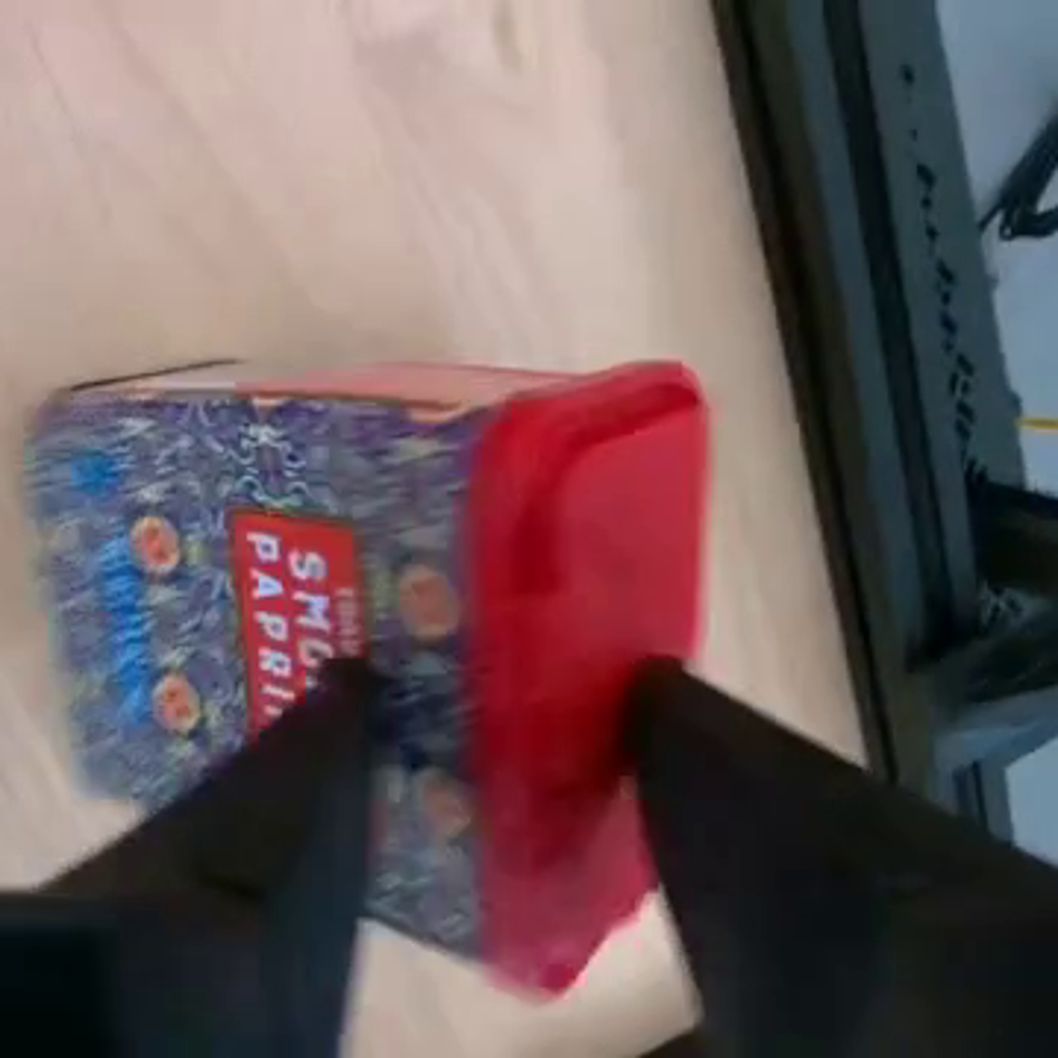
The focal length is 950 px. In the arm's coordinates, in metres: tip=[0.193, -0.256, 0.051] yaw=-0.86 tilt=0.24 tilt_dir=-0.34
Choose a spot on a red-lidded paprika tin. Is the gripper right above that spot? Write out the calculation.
Red-lidded paprika tin: at (418, 603)
Going straight down, the gripper lands at: (494, 693)
Gap right in the image ≈ -0.011 m
Gap up in the image ≈ 0.015 m
Image right, in the arm's axes = (cos(yaw), sin(yaw)) = (cos(-0.86), sin(-0.86)) = (0.652, -0.758)
Image up, in the arm's axes = (-sin(yaw), cos(yaw)) = (0.758, 0.652)
Move = gap right * image right + gap up * image up = -0.011 * (0.652, -0.758) + 0.015 * (0.758, 0.652) = (0.004, 0.018) m
New position = tip + move = (0.193, -0.256) + (0.004, 0.018) = (0.197, -0.238) m
Length of the move = sqrt(0.004^2 + 0.018^2) = 0.018 m
Lined up (within 0.02 m)? 0.018 < 0.02, so yes
